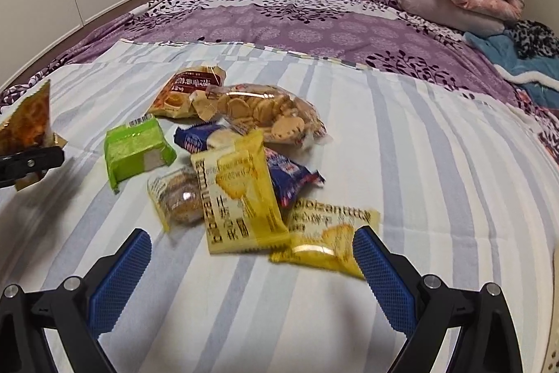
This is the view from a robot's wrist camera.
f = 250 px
Prompt: What horizontal direction, left or right, takes the green packet @ (138, 147) to the yellow biscuit packet @ (240, 206) in this picture?
Response: Right

Prompt: Which horizontal direction does the blue snack pack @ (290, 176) take toward the green packet @ (138, 147) in this image, right or left?
Response: Left

Prompt: I'm curious, is the yellow biscuit packet @ (240, 206) narrower than 2 centimetres?
Response: Nope

Prompt: In the wrist camera image, which vertical direction is the green packet @ (138, 147) from the yellow biscuit packet @ (240, 206)? Reply with down or up.
Response: Up

